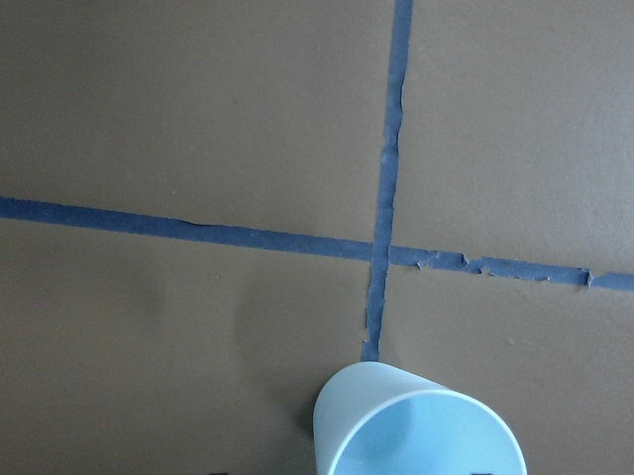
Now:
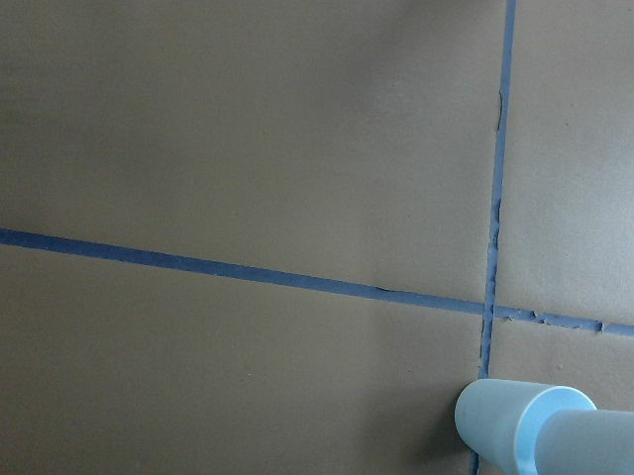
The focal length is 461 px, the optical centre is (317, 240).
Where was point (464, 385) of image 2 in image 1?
[334, 371]
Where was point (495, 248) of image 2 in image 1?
[394, 155]
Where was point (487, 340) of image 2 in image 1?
[378, 301]
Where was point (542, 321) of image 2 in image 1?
[478, 270]
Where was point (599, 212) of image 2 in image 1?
[590, 92]
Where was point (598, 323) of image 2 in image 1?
[583, 272]
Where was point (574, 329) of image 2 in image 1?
[537, 282]
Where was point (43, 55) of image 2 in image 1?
out of view
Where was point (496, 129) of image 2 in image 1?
out of view
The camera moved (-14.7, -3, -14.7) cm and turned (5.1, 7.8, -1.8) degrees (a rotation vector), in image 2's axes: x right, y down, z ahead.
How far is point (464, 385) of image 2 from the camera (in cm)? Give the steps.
Match in image 1: (334, 371)
Lens distortion: small
Without the rotation = (334, 371) rotated by (-5.1, -7.8, 1.8) degrees = (266, 417)
Shift in x = 266 - 464 = -198 px
Pixels from centre = 266 - 317 = -51 px
Depth = (focal length · move right - pixels from centre · move ahead) / shift = (461 · (-14.7) - (-51) · (-14.7)) / (-198) = (-6776.7 - 749.7) / (-198) = -7526.4 / (-198) = 38.0 cm
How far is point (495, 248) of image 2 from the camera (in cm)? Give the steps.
Match in image 1: (394, 155)
Lens distortion: small
Without the rotation = (394, 155) rotated by (-5.1, -7.8, 1.8) degrees = (332, 199)
Shift in x = 332 - 495 = -163 px
Pixels from centre = 332 - 317 = 15 px
Depth = (focal length · move right - pixels from centre · move ahead) / shift = (461 · (-14.7) - 15 · (-14.7)) / (-163) = (-6776.7 - (-220.5)) / (-163) = -6556.2 / (-163) = 40.2 cm
